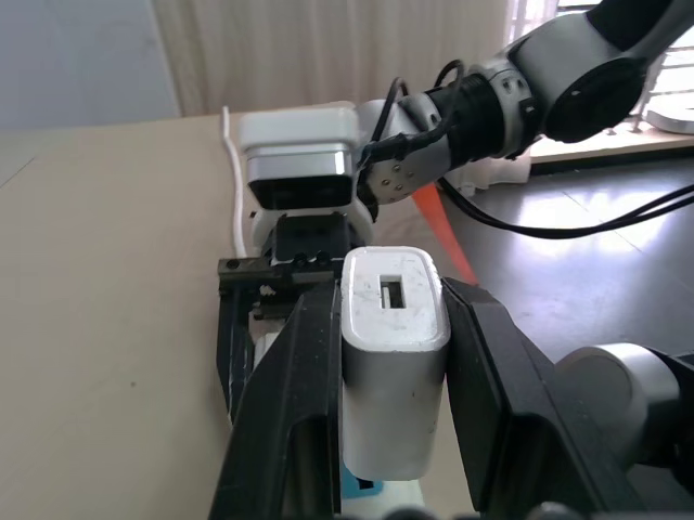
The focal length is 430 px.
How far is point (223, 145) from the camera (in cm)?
49.8
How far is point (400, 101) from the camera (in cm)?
28.3
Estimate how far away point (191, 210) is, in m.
0.370
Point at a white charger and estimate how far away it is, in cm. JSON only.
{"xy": [393, 347], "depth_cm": 8.2}
